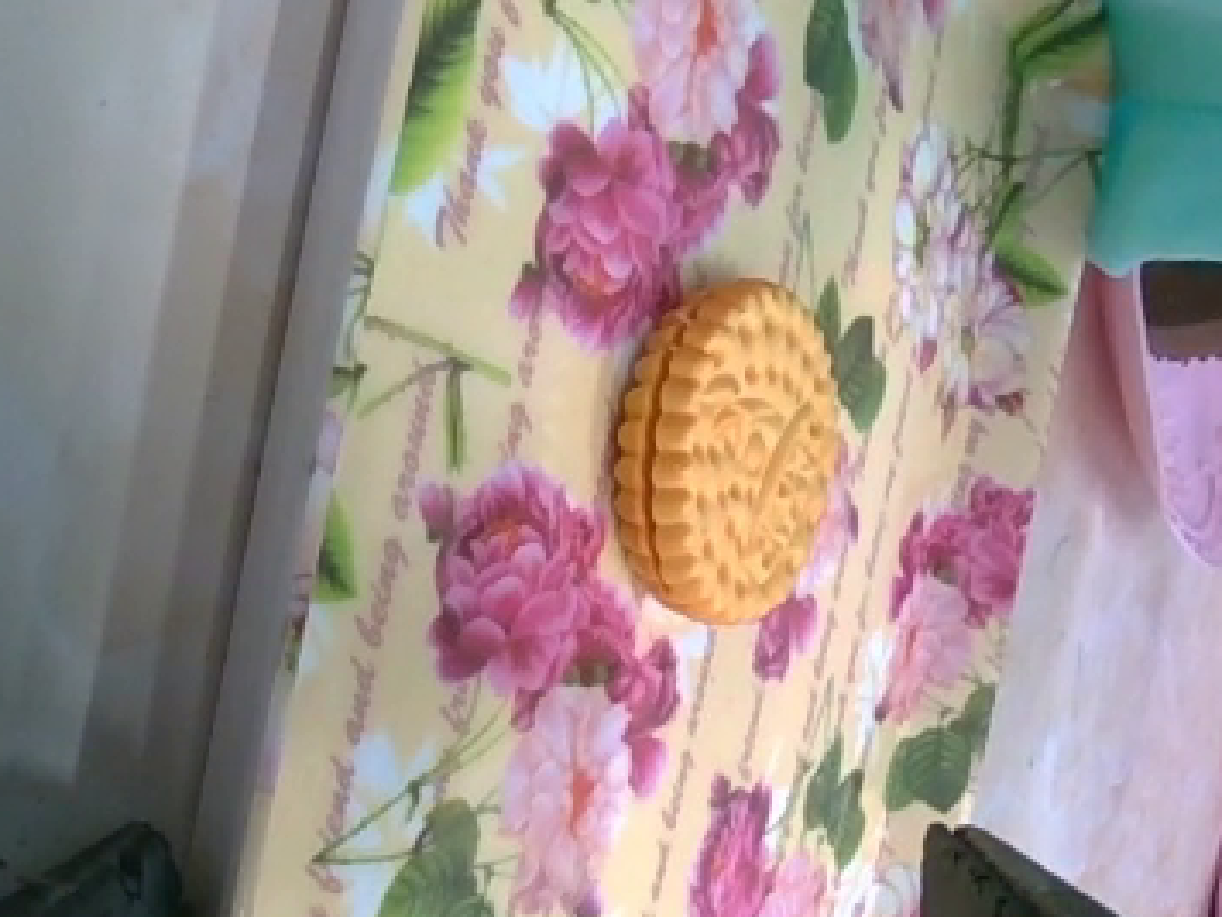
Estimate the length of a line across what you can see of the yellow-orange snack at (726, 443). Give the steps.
True size ≈ 4.6 cm
Edges: (688, 613), (764, 282)
Size in the image = √((764 - 688)² + (613 - 282)²) = 340 px
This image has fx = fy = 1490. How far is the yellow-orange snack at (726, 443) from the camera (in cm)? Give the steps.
Distance = focal length · true size / size in the image = 1490 · 4.6 / 340 = 20.2 cm
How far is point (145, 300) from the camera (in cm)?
13.9
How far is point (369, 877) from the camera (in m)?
0.175
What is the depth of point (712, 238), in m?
0.211
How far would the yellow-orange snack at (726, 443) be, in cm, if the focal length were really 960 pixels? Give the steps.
Distance = focal length · true size / size in the image = 960 · 4.6 / 340 = 13.0 cm
